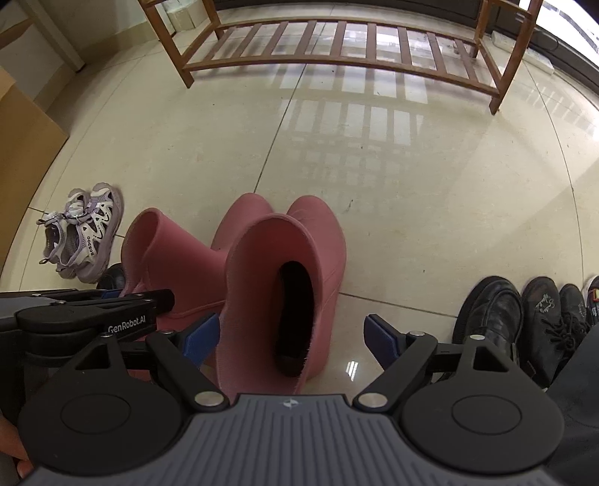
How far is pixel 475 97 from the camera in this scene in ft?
1.388

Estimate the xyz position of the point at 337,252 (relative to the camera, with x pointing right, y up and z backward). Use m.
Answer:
(0.057, -0.001, -0.342)

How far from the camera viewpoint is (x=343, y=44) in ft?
1.559

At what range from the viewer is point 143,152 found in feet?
1.629

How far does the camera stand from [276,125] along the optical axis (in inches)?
18.00

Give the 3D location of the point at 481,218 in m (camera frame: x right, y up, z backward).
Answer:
(0.289, 0.051, -0.351)

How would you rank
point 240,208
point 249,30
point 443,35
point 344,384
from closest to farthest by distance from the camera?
point 344,384 → point 240,208 → point 443,35 → point 249,30

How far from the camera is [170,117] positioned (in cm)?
51.7

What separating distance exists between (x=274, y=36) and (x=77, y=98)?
80.3cm

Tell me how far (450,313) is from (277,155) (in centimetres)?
35.2

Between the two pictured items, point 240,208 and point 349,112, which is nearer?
point 240,208

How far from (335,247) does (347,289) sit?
59 millimetres

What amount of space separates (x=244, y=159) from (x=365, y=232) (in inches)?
9.05

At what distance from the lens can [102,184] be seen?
439 millimetres

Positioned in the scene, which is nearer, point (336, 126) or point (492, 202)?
point (492, 202)

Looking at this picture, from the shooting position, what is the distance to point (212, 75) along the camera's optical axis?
0.545 meters

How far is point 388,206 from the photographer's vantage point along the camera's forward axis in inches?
14.94

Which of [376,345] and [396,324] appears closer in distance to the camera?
[376,345]

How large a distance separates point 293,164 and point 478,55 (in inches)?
24.23

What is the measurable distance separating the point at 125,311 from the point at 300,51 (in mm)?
558

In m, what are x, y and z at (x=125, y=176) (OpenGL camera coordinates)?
(-0.341, 0.155, -0.485)

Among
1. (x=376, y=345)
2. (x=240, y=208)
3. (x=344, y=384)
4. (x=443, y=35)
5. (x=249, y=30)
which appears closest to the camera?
(x=376, y=345)

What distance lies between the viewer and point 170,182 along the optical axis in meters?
0.455
